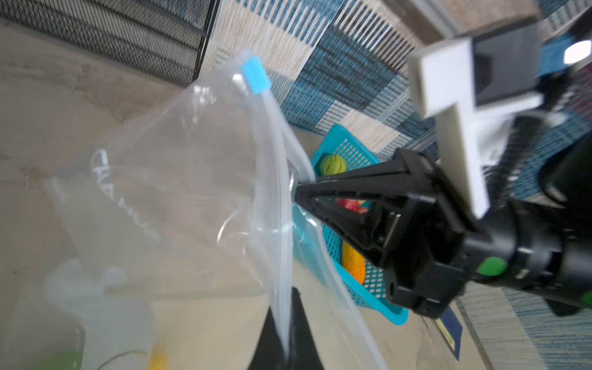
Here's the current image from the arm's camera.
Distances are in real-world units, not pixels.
Q: Tell me the distance between the spot at x=430, y=334 and the spot at x=388, y=164. Roughly is fine.
A: 0.55 m
Q: What's the camera depth reading for the spot at x=82, y=59? Roughly is fine.
A: 0.37 m
Q: I need to know: is the spot at x=430, y=334 nearer the camera than the spot at x=388, y=164 is? Reply YES or NO.
A: NO
Q: I want to know how far the spot at x=544, y=123 is from the camera. Roughly is fine.
A: 0.11 m
Q: Which sits closer to the camera, the spot at x=407, y=223 or the spot at x=54, y=27, in this frame?
A: The spot at x=407, y=223
Q: What's the camera depth reading for the spot at x=128, y=115? Roughly is fine.
A: 0.37 m
